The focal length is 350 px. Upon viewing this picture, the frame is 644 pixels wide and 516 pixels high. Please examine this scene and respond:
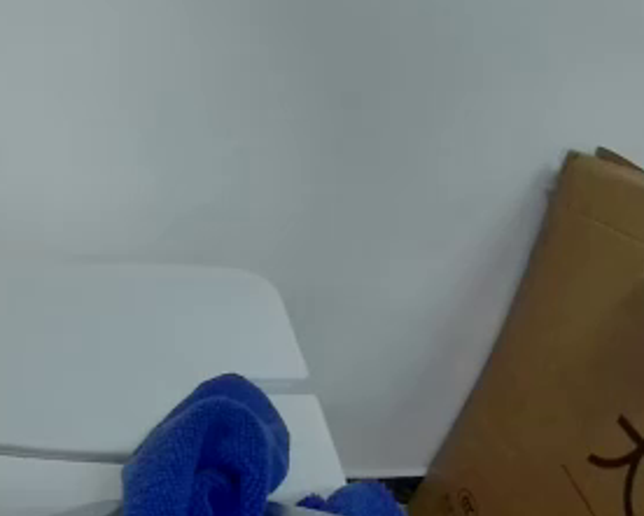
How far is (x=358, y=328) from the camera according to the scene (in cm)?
48.5

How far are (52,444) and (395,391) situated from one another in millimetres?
507

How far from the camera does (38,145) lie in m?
0.31

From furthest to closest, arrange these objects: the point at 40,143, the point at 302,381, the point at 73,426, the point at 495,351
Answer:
the point at 495,351, the point at 40,143, the point at 302,381, the point at 73,426

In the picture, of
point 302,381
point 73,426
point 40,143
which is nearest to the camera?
point 73,426

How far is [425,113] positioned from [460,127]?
0.05 m

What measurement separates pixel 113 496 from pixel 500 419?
0.54 m

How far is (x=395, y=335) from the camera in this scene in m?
0.50

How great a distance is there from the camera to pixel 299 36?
35.0cm

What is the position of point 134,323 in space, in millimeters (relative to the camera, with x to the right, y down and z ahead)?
(-121, 41, 204)

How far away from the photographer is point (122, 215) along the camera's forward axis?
14.22 inches

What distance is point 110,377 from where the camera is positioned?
0.16 meters

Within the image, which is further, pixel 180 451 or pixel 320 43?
pixel 320 43

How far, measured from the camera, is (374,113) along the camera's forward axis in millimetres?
394

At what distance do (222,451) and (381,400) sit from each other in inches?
19.94

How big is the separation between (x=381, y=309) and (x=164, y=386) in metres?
0.36

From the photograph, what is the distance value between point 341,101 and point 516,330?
15.02 inches

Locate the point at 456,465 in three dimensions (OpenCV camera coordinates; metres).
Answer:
(0.247, 0.334, 0.554)

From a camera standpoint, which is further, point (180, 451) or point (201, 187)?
point (201, 187)

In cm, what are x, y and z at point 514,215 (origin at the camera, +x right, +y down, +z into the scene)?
(25.4, -5.9, 47.7)

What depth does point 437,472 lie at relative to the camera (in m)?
0.59

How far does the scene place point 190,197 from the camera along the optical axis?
1.234ft

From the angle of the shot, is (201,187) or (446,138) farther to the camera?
(446,138)
